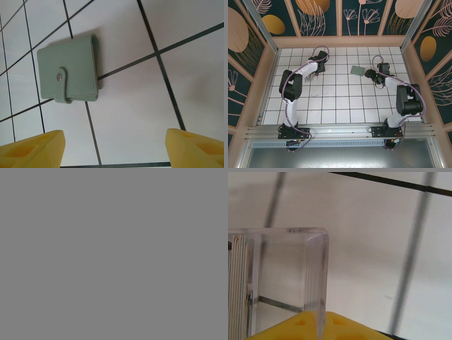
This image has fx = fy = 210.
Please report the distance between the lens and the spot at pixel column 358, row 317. About 144 mm from the camera.
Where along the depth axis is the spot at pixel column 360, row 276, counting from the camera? Its depth is about 144 mm.
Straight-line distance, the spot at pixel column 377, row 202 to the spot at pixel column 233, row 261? 98 mm or so.
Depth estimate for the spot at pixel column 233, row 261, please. 101 mm or so.
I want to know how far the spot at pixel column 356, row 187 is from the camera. Roughly 145 mm from the viewpoint.
